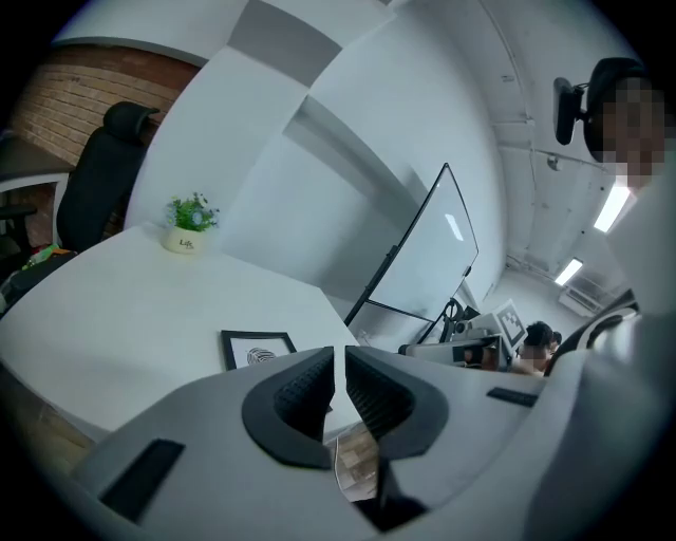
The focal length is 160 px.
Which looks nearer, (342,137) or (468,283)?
(342,137)

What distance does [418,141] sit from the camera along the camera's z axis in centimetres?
75.1

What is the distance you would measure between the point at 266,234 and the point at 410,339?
7.442 feet

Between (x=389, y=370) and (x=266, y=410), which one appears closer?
(x=266, y=410)

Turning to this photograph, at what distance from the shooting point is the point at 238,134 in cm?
39.7

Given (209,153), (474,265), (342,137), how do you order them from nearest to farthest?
(209,153) < (342,137) < (474,265)

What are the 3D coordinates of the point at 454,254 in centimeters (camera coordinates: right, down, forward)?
(92.8, -12.3, 112.5)

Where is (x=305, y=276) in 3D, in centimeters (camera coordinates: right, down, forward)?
(-20.8, 4.3, 95.8)

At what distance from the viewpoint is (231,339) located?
0.838 ft

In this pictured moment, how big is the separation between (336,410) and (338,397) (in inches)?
1.26

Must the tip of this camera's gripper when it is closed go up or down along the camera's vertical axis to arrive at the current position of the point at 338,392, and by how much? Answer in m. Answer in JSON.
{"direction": "down", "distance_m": 0.211}

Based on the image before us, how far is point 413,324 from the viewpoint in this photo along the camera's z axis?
1.923 metres

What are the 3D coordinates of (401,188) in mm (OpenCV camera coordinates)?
(368, -480, 853)

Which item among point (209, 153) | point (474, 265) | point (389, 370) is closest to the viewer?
point (389, 370)

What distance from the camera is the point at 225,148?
0.399 metres

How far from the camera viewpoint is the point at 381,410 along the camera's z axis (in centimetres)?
6.5

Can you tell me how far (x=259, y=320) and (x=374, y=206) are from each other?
2.980ft

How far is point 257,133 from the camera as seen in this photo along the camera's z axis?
0.424 metres

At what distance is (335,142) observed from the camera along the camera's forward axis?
2.310ft

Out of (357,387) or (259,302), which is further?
(259,302)

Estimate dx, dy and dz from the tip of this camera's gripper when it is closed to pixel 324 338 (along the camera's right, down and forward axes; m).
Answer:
(-0.053, 0.154, 0.342)

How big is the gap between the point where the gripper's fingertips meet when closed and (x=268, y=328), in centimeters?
32.1

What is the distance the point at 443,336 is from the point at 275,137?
1.459m

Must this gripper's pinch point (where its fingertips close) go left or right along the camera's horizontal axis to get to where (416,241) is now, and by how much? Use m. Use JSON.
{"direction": "right", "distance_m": 0.419}

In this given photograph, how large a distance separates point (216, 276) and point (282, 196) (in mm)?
502

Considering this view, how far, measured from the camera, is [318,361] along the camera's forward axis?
0.084m

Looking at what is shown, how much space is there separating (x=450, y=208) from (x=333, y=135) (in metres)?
0.822
